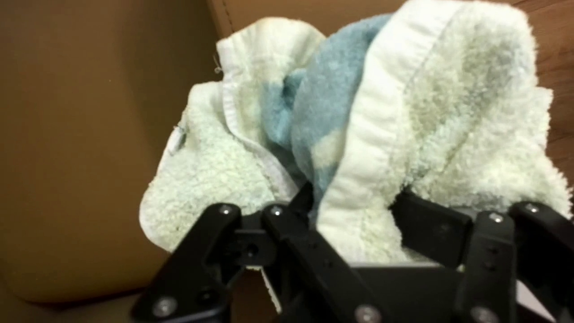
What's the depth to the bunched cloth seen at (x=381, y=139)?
4 in
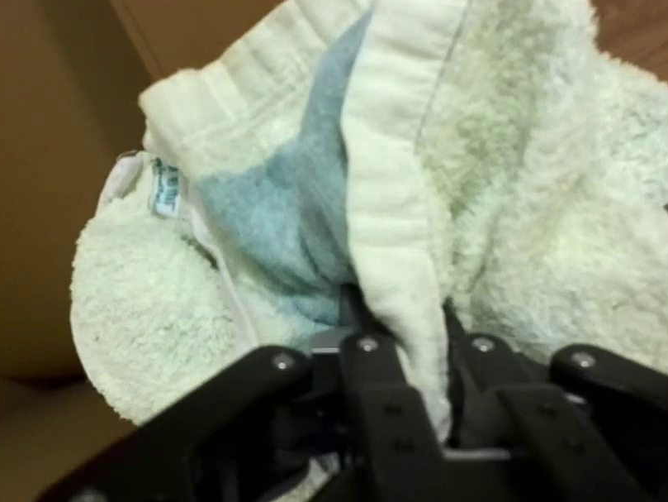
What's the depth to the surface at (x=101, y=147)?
19 in
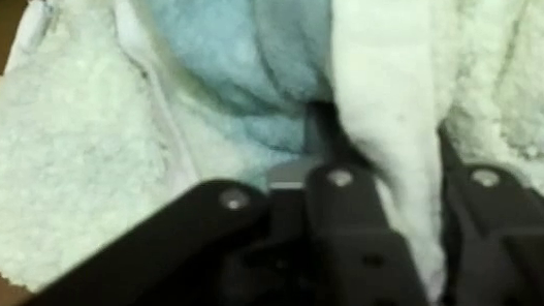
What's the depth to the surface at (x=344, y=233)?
4 in
